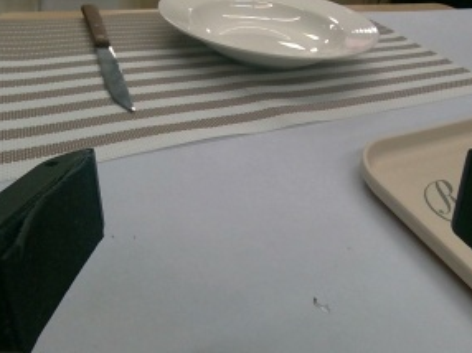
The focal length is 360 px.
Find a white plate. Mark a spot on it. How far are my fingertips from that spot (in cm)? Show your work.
Where the fingertips would meet: pixel (269, 179), depth ~ 11.4 cm
White plate: pixel (274, 27), depth ~ 39.8 cm
Ahead = object depth - fingertip depth = 39.8 - 11.4 = 28.4 cm
Right of the fingertips ~ 3.0 cm
Down from the fingertips ~ -15.0 cm
Straight-line distance = sqrt(ahead**2 + right**2 + down**2) = sqrt(28.4**2 + 3.0**2 + (-15.0)**2) = 32.3 cm
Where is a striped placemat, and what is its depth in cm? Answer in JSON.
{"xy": [203, 98], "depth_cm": 27.3}
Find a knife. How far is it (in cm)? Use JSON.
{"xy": [114, 81], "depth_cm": 27.3}
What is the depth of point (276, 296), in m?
0.151
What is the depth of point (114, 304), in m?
0.141
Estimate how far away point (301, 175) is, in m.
0.214
